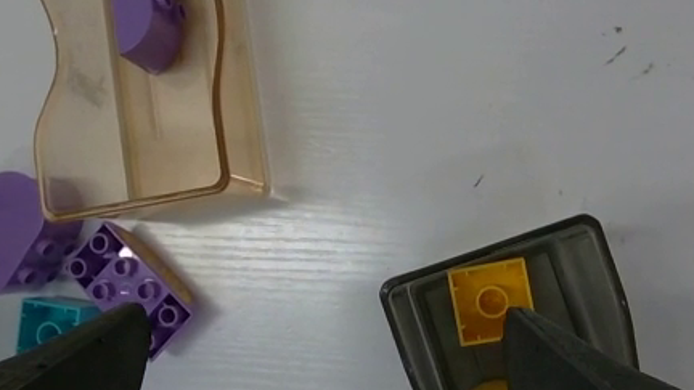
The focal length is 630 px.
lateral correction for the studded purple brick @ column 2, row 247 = left
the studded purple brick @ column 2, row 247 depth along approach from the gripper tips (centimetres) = 10
